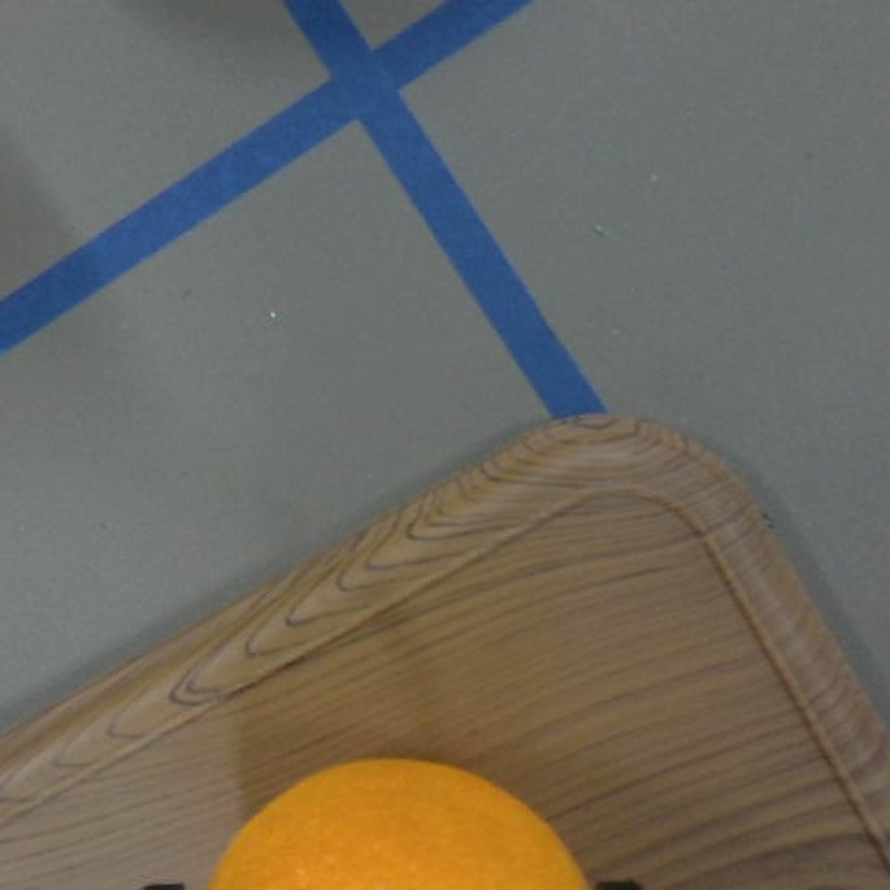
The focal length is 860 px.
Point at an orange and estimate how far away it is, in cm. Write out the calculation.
Location: (366, 824)
Opposite edges: (245, 824), (547, 824)
Span in pixels = 547 - 245 = 302 px
Actual span ≈ 5.2 cm
Distance = focal length × actual span / span in pixels = 860 × 5.2 / 302 = 14.8 cm
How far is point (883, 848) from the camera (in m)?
0.159
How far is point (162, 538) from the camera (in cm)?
18.2
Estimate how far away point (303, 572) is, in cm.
17.4
